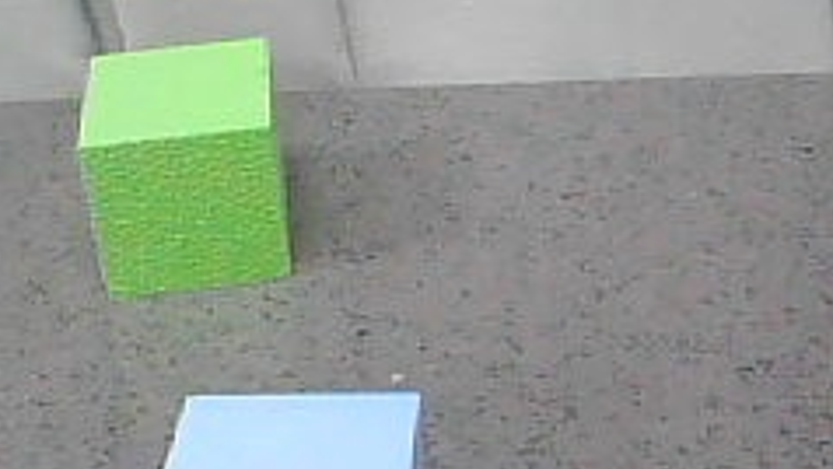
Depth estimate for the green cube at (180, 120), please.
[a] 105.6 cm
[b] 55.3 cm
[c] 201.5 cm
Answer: b
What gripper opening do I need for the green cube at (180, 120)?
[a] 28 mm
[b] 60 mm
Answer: b
